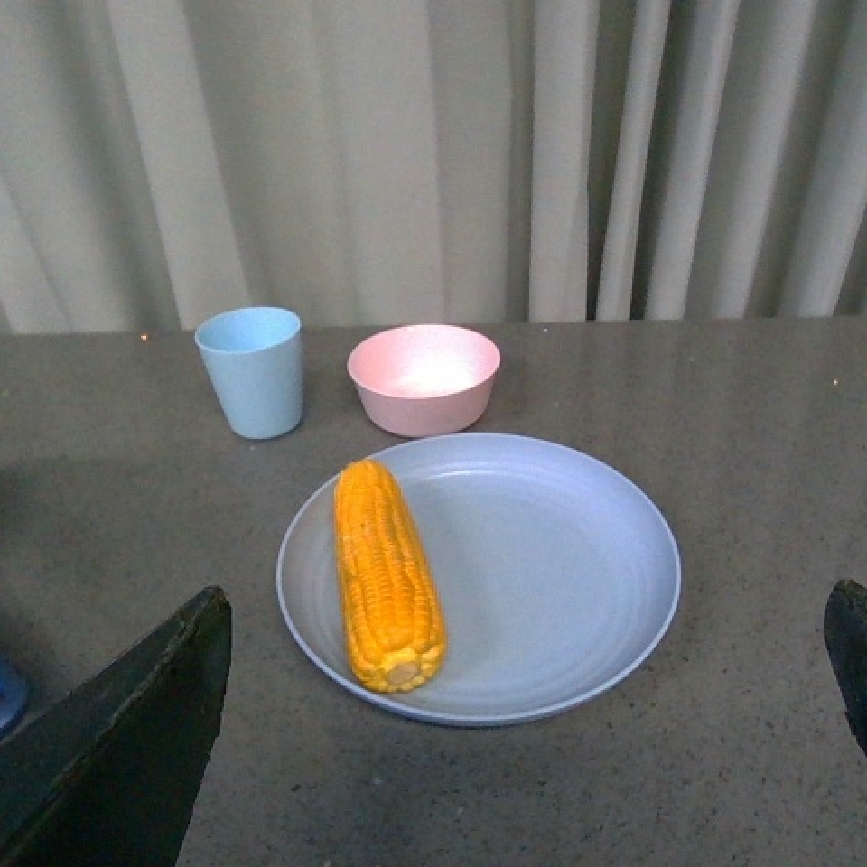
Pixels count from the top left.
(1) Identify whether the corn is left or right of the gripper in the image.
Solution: Left
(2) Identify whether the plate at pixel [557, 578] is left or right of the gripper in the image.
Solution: Right
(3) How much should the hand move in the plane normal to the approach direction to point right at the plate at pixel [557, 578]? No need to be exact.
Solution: Right: 4 cm, down: 20 cm
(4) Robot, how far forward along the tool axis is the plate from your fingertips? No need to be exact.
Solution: Around 24 cm
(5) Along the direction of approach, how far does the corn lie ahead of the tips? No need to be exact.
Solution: Around 20 cm
